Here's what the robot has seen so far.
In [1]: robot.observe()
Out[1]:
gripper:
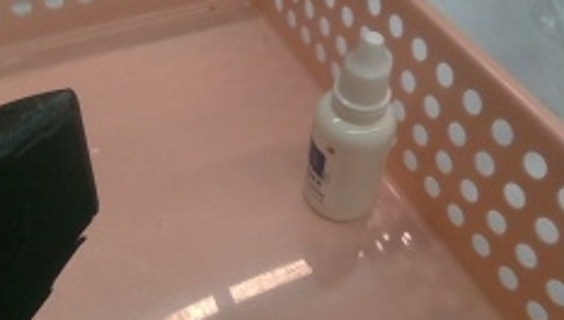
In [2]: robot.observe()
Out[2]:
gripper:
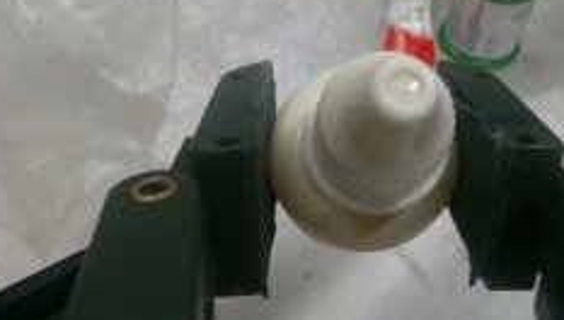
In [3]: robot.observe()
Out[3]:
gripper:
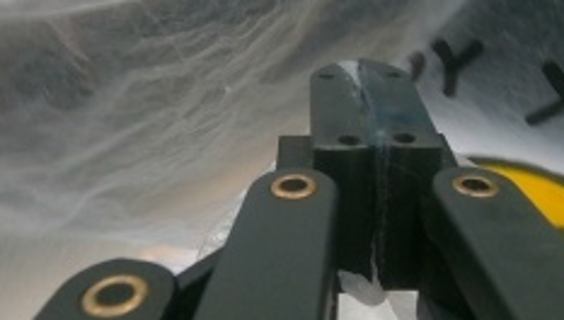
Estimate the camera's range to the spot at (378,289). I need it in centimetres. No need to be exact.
10 cm
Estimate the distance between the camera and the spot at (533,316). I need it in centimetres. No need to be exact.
5 cm
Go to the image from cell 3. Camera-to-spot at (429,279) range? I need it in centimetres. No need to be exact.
9 cm
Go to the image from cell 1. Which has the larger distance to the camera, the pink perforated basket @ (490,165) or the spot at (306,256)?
the spot at (306,256)
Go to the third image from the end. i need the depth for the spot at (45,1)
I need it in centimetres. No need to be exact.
27 cm
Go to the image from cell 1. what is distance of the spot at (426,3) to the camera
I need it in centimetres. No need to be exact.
18 cm
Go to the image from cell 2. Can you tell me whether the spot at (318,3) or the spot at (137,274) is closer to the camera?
the spot at (137,274)
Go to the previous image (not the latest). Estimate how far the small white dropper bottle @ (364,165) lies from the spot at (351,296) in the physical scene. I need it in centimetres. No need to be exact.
10 cm
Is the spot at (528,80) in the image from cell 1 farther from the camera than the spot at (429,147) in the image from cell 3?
yes
